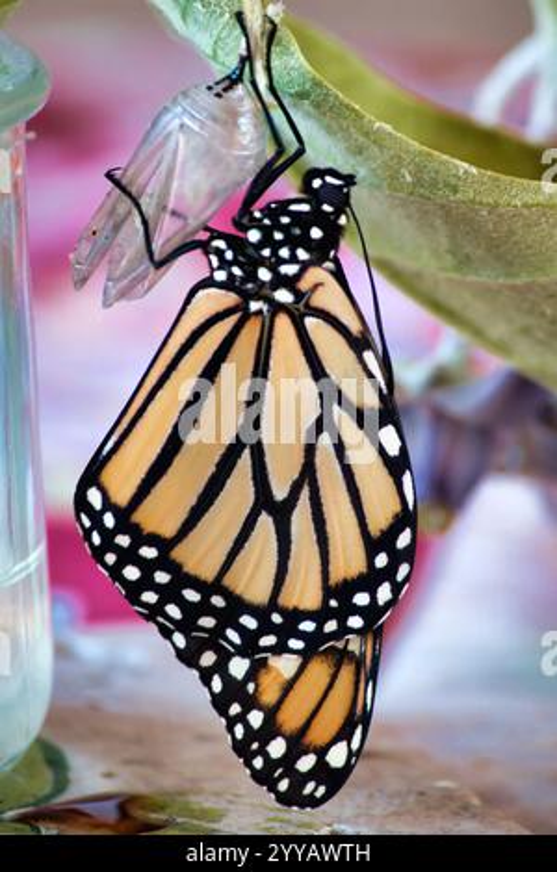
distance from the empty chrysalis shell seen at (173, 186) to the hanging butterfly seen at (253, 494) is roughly 3.4 cm
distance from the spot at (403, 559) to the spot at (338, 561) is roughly 0.6 cm
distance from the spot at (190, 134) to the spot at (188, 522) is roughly 3.9 cm
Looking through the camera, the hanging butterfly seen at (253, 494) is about 21.8 cm away.
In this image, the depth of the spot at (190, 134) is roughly 19.8 cm.
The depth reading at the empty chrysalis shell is 19.8 cm.
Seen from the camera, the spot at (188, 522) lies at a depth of 21.8 cm.
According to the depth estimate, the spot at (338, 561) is 22.0 cm from the camera.
